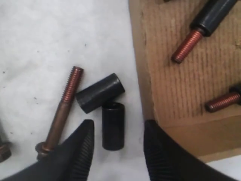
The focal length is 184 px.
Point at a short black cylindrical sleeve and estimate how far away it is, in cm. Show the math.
Pixel: (113, 126)
Edges: (113, 102), (113, 150)
Size in the image = 150 - 102 = 48 px
Physical size ≈ 3.8 cm
Distance from the camera = focal length · physical size / size in the image = 184 · 3.8 / 48 = 14.6 cm
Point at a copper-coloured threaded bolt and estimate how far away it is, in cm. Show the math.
Pixel: (62, 109)
Edges: (41, 157), (82, 68)
Size in the image = √((82 - 41)² + (157 - 68)²) = 98 px
Physical size ≈ 7.1 cm
Distance from the camera = focal length · physical size / size in the image = 184 · 7.1 / 98 = 13.3 cm
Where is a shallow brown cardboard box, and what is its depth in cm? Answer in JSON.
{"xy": [137, 56], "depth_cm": 14.2}
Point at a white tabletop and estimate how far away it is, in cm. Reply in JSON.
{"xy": [38, 37], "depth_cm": 13.7}
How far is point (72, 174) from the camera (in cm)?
6.7
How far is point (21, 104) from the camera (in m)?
0.143
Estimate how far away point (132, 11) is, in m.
0.134
